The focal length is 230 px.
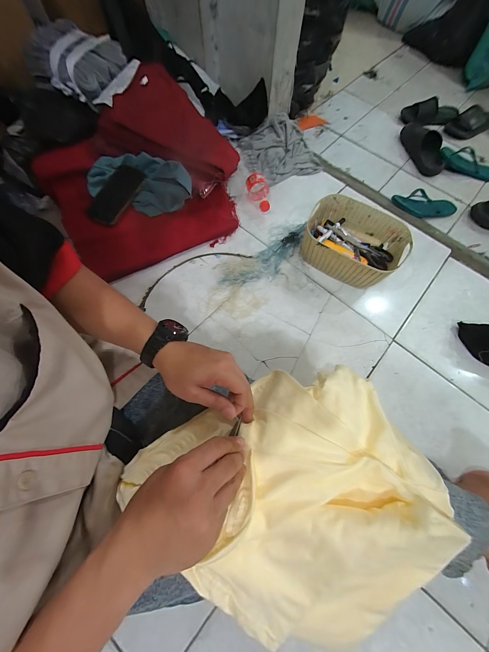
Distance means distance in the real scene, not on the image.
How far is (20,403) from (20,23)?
1001 millimetres

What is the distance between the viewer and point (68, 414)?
0.245 m

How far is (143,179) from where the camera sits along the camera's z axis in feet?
1.943

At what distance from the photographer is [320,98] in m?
1.121

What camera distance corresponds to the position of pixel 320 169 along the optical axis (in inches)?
32.16

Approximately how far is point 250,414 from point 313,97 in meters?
1.461

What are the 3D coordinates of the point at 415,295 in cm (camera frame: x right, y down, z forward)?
(48.4, -8.7, 65.8)

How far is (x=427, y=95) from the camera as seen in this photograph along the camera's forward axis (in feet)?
3.625

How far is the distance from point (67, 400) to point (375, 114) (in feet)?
5.078

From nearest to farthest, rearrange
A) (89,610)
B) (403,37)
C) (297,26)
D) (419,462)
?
(89,610) → (419,462) → (297,26) → (403,37)

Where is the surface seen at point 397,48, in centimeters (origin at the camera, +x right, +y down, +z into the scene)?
(84.1, -152.5, 127.9)

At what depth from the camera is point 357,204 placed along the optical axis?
63.3 cm

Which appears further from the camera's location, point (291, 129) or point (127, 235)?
point (291, 129)

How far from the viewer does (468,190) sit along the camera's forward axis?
92.6 cm

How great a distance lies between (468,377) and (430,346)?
10.7 centimetres

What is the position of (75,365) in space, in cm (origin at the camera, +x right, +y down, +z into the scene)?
(-19.2, 4.5, 26.4)

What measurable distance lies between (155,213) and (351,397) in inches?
23.58

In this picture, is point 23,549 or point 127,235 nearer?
point 23,549

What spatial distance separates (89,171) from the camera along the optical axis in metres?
0.588

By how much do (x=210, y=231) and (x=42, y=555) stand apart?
0.673 metres

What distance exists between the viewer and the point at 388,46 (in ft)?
4.364

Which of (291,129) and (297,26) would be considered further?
(291,129)

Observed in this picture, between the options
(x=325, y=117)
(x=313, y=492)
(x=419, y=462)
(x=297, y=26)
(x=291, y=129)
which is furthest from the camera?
(x=325, y=117)
